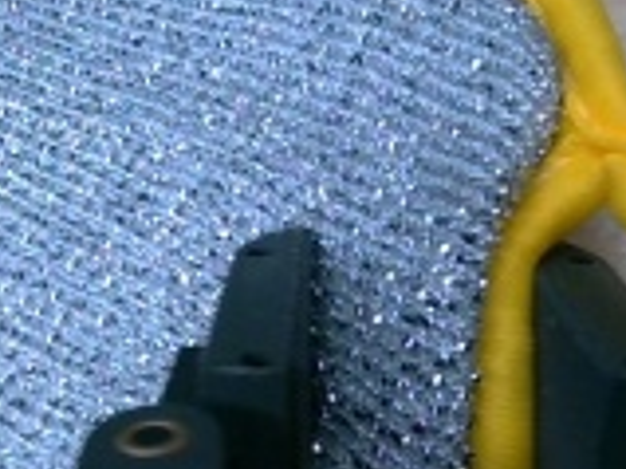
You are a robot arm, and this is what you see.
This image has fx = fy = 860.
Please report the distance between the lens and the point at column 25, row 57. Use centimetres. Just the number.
11.6
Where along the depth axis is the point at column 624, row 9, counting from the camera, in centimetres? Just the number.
12.9
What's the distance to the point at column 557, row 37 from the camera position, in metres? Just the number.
0.100
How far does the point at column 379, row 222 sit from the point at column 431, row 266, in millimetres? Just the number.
7
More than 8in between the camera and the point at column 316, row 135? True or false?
false
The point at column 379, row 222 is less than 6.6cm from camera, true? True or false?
false
